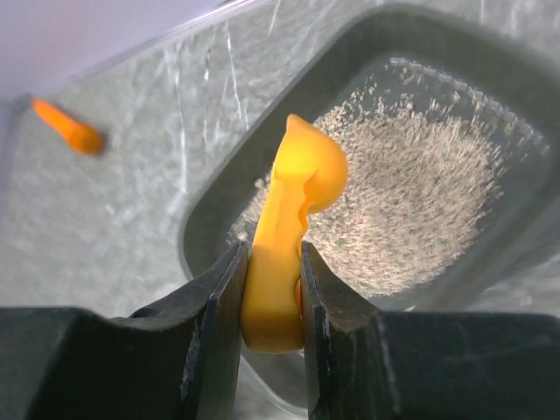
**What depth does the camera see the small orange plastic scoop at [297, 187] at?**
0.187m

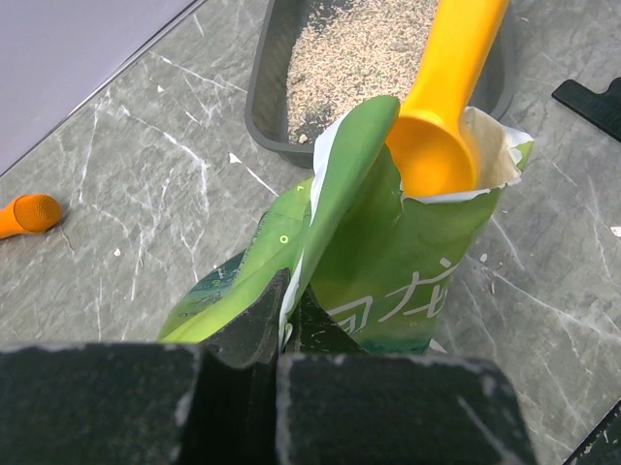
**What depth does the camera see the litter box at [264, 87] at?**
0.427m

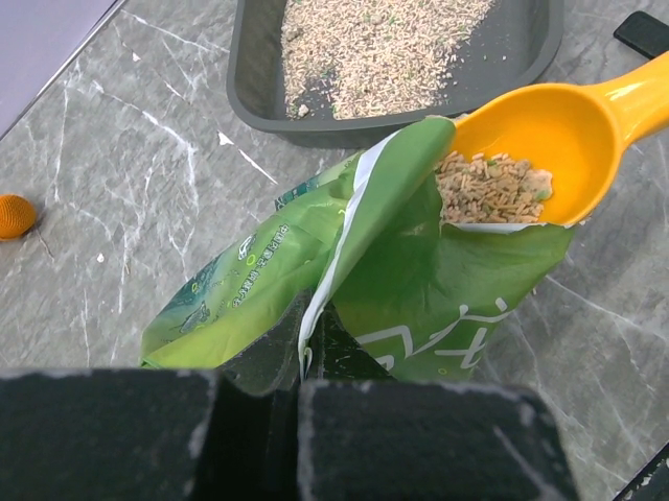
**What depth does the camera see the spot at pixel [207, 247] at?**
0.383m

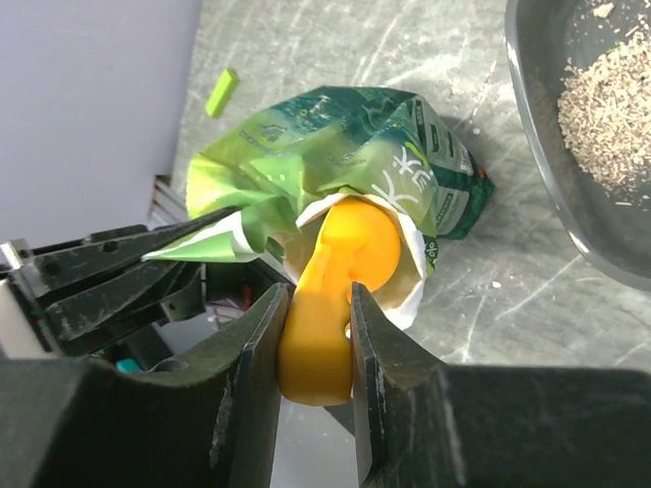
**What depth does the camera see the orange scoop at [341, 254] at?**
0.169m

